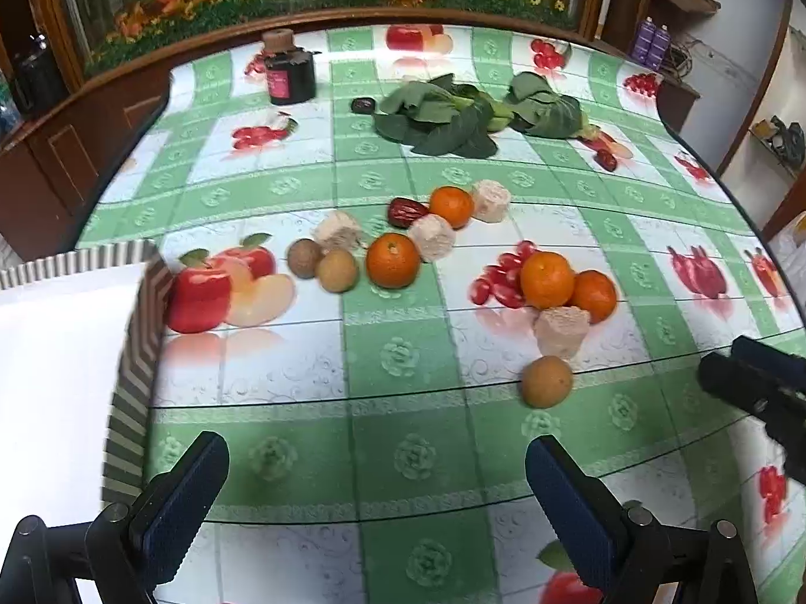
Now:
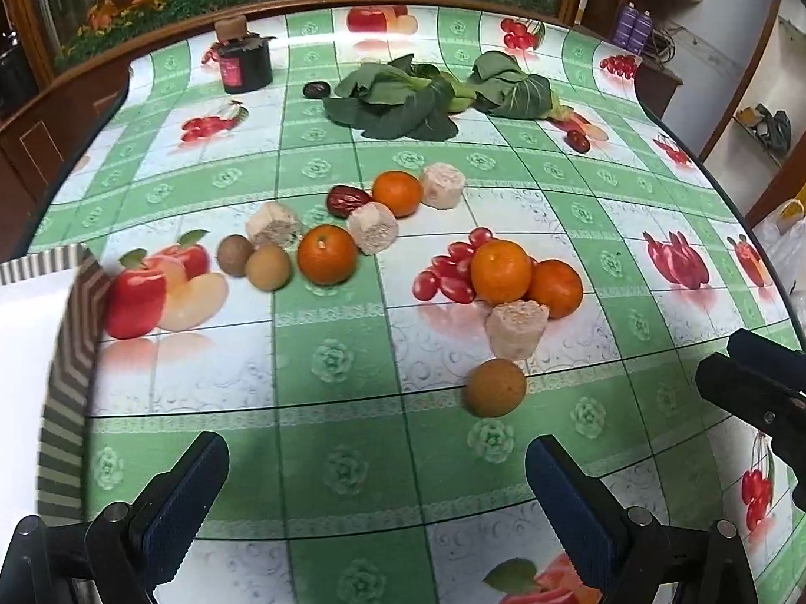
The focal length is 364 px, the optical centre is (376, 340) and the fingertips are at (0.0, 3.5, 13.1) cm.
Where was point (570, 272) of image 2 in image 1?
[606, 282]
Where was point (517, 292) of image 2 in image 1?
[561, 299]
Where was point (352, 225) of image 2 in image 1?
[414, 234]
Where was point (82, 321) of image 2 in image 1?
[149, 315]
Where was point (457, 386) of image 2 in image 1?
[512, 381]
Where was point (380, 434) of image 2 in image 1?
[445, 423]
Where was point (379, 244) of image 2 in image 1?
[437, 252]
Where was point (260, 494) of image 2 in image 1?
[332, 480]
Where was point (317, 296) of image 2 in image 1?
[383, 298]
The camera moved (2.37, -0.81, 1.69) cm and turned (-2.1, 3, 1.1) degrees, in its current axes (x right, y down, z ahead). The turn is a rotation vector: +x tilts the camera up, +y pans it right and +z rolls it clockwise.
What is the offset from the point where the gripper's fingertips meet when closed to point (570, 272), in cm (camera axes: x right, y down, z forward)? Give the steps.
In image 1: (606, 282)
Lens distortion: too large to triangulate
Depth ≈ 17.3 cm
Right of the camera ≈ 10.4 cm
Down from the camera ≈ -3.7 cm
From the fingertips = (right, down, depth) - fingertips = (10.4, -3.7, 17.3) - (0.0, 3.5, 13.1) = (10.4, -7.2, 4.2) cm
If I closed now, would that point be between the fingertips? no
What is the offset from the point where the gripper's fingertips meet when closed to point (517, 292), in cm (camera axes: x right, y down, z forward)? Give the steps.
In image 1: (561, 299)
Lens distortion: too large to triangulate
Depth ≈ 17.4 cm
Right of the camera ≈ 7.2 cm
Down from the camera ≈ -2.4 cm
From the fingertips = (right, down, depth) - fingertips = (7.2, -2.4, 17.4) - (0.0, 3.5, 13.1) = (7.2, -5.9, 4.3) cm
If I closed now, would that point be between the fingertips? no
